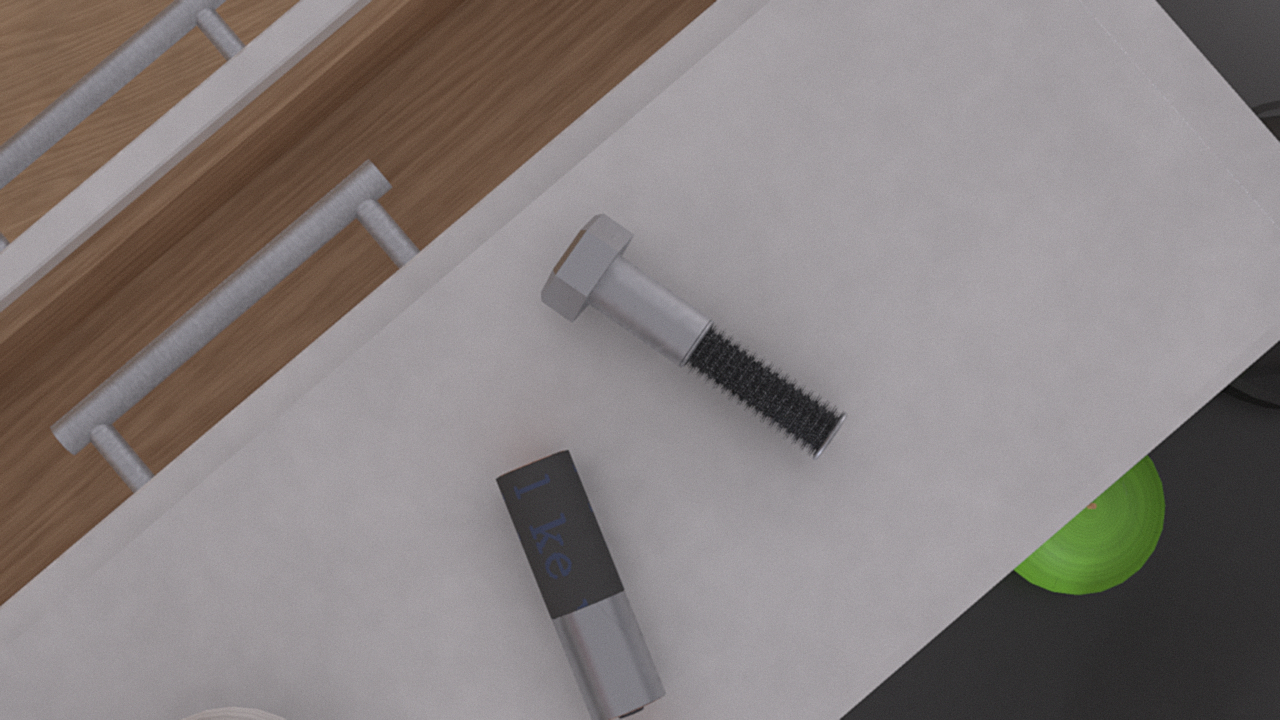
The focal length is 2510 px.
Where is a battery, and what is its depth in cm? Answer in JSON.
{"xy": [581, 587], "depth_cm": 65.5}
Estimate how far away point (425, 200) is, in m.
0.862
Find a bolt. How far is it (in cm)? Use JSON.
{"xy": [679, 331], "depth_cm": 65.9}
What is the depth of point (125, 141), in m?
1.990
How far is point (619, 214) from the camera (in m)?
0.682
